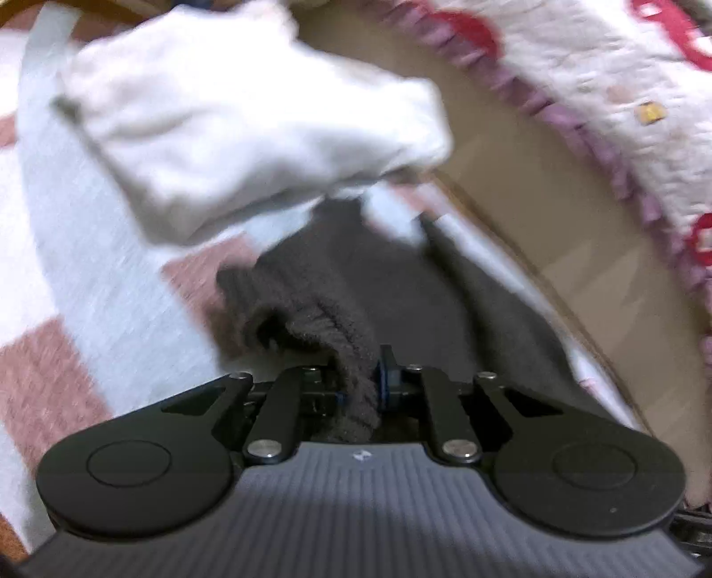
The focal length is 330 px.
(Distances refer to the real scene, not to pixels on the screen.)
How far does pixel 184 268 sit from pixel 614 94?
19.94 inches

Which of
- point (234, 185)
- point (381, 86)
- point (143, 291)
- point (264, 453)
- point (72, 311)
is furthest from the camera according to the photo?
point (381, 86)

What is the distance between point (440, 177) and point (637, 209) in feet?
1.011

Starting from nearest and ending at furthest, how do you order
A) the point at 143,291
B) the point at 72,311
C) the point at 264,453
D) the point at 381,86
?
the point at 264,453
the point at 72,311
the point at 143,291
the point at 381,86

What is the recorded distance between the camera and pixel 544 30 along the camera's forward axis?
0.314m

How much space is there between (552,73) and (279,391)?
1.596 ft

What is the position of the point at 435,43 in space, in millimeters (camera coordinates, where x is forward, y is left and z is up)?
(408, -118, 363)

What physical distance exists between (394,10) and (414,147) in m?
0.302

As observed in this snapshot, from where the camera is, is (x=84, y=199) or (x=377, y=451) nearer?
(x=377, y=451)

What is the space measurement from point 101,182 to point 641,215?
22.79 inches

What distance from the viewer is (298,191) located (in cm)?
25.6

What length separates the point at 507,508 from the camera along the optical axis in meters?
0.044

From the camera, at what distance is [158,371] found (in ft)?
0.443

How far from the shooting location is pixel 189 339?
15.4cm

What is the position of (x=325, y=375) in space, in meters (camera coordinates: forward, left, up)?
(0.107, 0.011, -0.032)

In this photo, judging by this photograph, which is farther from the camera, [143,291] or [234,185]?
[234,185]

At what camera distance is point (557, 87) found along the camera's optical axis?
1.083ft

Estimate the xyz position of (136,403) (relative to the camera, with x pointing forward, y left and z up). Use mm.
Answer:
(120, 101, -56)

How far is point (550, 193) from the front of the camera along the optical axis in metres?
0.404

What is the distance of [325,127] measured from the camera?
247 mm

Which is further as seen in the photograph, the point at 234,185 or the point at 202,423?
the point at 234,185

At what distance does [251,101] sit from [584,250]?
1.482 ft

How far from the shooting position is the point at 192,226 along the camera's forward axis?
0.593ft
